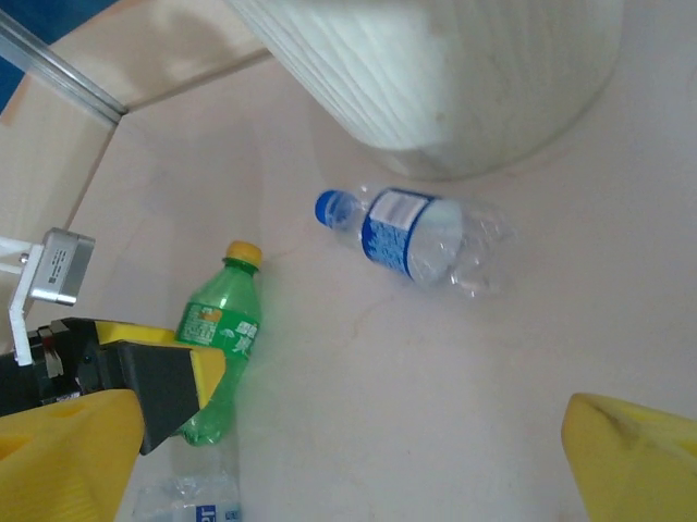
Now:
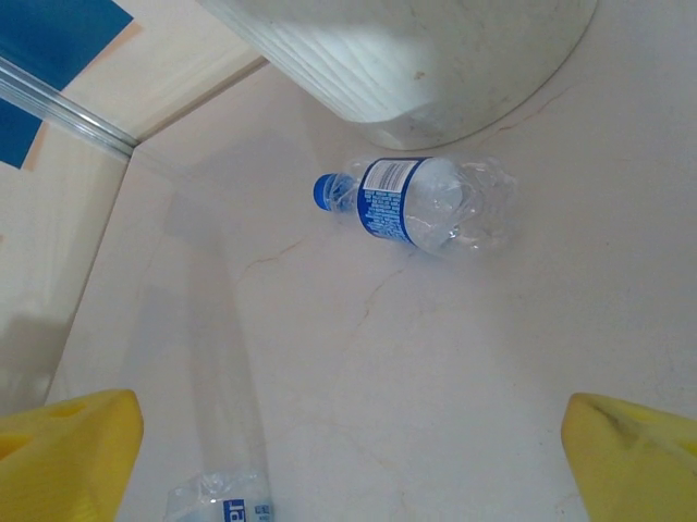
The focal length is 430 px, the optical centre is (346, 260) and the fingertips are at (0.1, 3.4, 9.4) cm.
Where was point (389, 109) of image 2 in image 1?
[403, 140]
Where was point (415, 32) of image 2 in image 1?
[445, 78]
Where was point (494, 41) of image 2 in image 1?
[516, 97]
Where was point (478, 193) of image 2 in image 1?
[483, 244]
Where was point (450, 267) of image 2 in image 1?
[443, 304]
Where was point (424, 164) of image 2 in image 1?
[433, 206]
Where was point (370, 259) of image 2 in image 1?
[364, 281]
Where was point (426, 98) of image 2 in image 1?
[441, 137]
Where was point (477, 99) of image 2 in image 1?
[489, 145]
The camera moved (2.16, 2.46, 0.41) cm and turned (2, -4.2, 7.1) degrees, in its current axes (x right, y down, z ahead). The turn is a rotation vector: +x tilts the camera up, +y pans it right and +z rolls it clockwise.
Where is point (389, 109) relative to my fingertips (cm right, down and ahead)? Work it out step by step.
Same point in image 1: (403, 140)
Lens distortion: small
With the camera's turn undone = (403, 140) rotated by (-2, 4.2, -7.1) degrees = (420, 147)
Shift in y = 147 - 109 = 38 px
Pixels from centre = 147 - 260 = -113 px
Depth = (focal length · move down - pixels from centre · move ahead) / shift = (430 · 2.46 - (-113) · 0.41) / 38 = (1057.8 - (-46.33)) / 38 = 1104.13 / 38 = 29.1 cm
Right of the camera = (x - centre x) · depth / focal length = (389 - 346) · 29.1 / 430 = 2.9 cm
Down from the camera = (y - centre y) · depth / focal length = (109 - 260) · 29.1 / 430 = -10.2 cm
From the fingertips = (right, down, depth) - fingertips = (2.9, -10.2, 29.1) - (0.1, 3.4, 9.4) = (2.8, -13.6, 19.7) cm
Between the fingers? no
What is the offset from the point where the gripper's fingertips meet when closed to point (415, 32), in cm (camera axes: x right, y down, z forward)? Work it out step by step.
Same point in image 1: (445, 78)
Lens distortion: small
With the camera's turn undone = (445, 78) rotated by (-2, 4.2, -7.1) degrees = (454, 80)
Shift in y = 80 - 32 = 48 px
Pixels from centre = 80 - 260 = -180 px
Depth = (focal length · move down - pixels from centre · move ahead) / shift = (430 · 2.46 - (-180) · 0.41) / 48 = (1057.8 - (-73.8)) / 48 = 1131.6 / 48 = 23.6 cm
Right of the camera ≈ 3.8 cm
Down from the camera ≈ -12.8 cm
From the fingertips = (right, down, depth) - fingertips = (3.8, -12.8, 23.6) - (0.1, 3.4, 9.4) = (3.7, -16.2, 14.2) cm
Between the fingers? no
